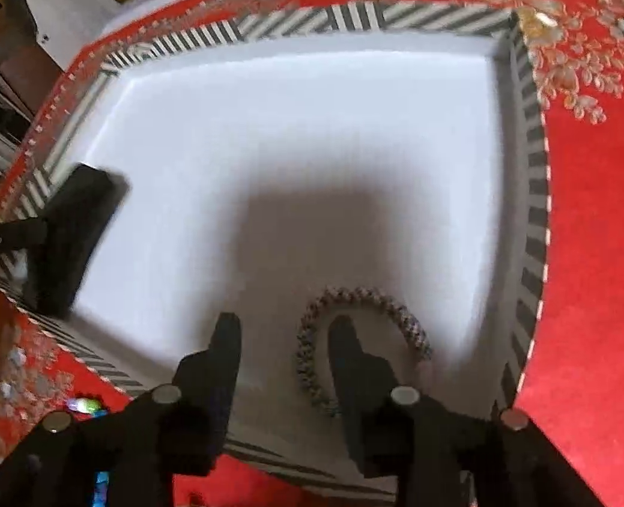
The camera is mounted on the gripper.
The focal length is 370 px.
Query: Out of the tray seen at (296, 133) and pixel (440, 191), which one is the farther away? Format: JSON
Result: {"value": "tray seen at (296, 133)"}
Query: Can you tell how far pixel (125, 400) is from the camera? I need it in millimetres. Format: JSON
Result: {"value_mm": 173}
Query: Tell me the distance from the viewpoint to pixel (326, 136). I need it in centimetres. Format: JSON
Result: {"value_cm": 19.0}
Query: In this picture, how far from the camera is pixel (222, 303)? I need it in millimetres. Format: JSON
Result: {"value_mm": 173}
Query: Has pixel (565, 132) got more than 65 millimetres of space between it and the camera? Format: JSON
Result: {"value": true}
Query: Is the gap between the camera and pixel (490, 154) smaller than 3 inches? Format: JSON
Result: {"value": false}
